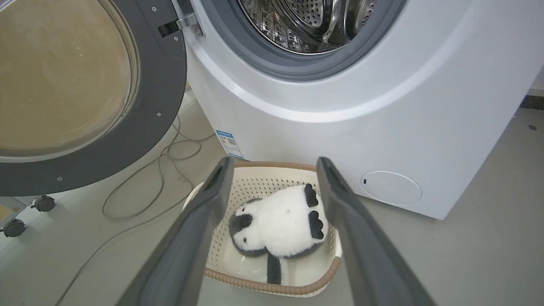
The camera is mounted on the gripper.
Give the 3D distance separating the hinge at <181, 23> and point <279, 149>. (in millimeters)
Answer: 341 millimetres
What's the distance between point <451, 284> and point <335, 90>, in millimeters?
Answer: 419 millimetres
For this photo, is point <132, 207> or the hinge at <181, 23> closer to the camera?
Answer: the hinge at <181, 23>
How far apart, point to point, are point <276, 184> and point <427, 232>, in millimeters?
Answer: 345 millimetres
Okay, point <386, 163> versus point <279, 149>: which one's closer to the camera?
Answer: point <386, 163>
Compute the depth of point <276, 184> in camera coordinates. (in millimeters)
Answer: 508 millimetres
